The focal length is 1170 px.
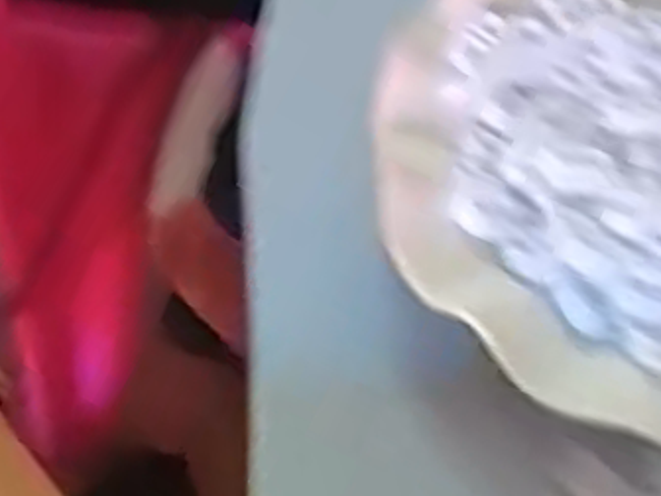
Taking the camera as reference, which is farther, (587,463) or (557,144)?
(557,144)

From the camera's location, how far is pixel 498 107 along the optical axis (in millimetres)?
345

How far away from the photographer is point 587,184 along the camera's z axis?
32.9 centimetres

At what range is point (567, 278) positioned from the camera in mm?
315

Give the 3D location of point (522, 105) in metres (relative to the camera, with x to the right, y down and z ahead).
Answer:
(0.058, -0.043, 0.349)

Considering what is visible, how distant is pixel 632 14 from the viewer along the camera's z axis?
369 millimetres

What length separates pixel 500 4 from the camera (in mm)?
362

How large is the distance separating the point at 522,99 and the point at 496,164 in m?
0.028

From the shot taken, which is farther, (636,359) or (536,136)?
(536,136)

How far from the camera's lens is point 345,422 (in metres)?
0.309

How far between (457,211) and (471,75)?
1.90 inches

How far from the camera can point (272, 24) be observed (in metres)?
0.391

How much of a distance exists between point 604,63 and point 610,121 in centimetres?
2.3

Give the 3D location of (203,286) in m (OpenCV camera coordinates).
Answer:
(-0.111, 0.034, 1.060)

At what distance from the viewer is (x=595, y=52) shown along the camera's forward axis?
36.0 centimetres

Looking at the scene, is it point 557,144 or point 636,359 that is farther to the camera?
point 557,144

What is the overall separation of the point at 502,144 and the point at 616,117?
0.038 metres

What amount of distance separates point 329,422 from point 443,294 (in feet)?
0.149

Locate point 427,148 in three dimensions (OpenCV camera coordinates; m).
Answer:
(0.028, -0.028, 0.330)

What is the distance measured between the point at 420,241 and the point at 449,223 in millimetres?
12

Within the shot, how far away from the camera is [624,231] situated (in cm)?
31.8
